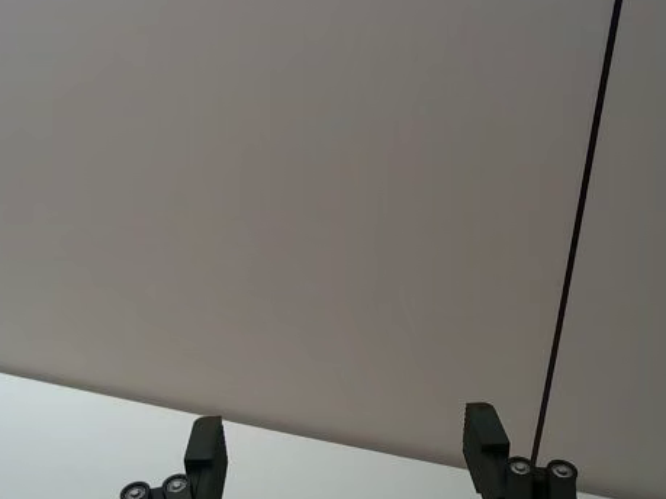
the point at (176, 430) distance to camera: 18.9 in
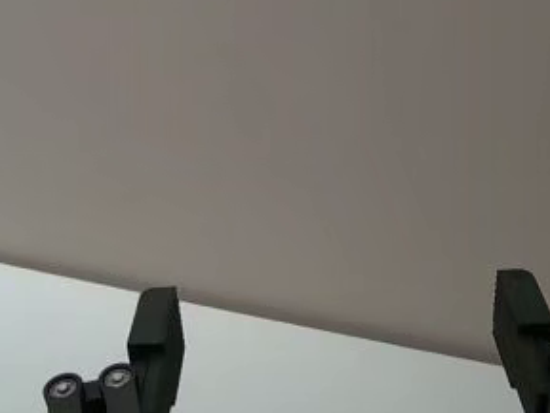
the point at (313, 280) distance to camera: 20.0 in
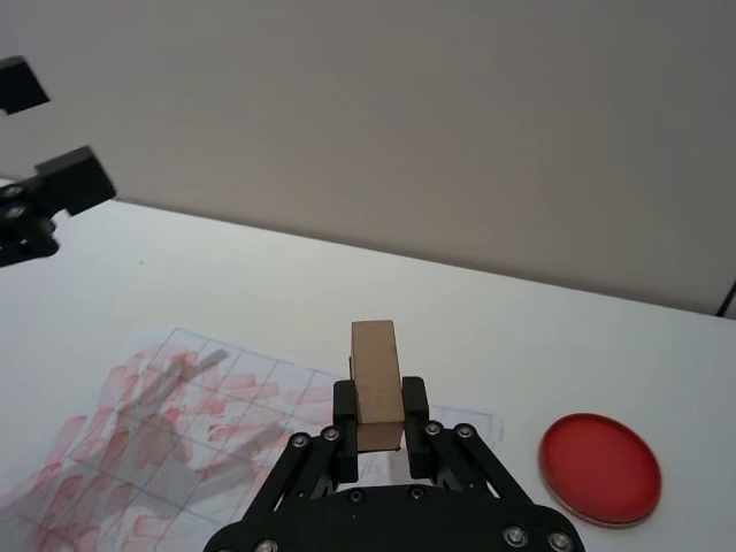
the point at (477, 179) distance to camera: 15.0 in
